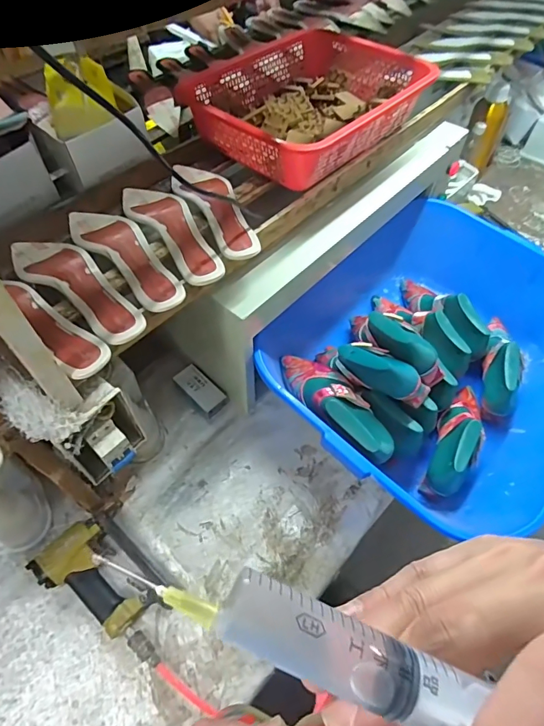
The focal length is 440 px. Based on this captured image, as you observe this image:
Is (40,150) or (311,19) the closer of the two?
(40,150)

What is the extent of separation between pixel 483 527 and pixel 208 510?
42.6 centimetres

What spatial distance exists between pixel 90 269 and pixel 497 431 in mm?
735

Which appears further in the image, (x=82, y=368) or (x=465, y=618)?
(x=82, y=368)

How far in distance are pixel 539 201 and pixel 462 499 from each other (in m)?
0.88

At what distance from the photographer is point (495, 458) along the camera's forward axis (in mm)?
759

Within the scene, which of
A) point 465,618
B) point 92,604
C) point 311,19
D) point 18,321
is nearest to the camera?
point 465,618

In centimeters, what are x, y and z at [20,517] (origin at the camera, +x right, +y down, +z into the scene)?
(-36.8, 22.6, 63.8)

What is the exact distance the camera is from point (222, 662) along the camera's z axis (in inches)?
24.20

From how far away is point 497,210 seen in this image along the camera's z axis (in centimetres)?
114.5

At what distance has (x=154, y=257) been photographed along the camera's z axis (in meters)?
0.57

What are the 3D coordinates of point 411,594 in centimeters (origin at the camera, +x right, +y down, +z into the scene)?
(5.6, 9.2, 17.4)

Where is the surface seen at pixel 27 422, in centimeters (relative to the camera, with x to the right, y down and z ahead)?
(-26.0, 6.3, 46.3)

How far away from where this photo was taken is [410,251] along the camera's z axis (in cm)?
98.0

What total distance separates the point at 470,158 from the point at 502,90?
0.16 meters

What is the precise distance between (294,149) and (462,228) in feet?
1.59

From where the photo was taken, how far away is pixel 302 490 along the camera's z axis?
74.3 cm

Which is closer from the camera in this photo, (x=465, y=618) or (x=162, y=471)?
(x=465, y=618)

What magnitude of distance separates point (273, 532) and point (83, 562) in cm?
29.1

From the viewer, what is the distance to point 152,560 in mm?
673

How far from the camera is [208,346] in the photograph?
776 mm

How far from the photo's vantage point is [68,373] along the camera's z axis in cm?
46.5

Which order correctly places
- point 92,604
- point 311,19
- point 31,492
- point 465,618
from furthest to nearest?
point 311,19 → point 31,492 → point 92,604 → point 465,618
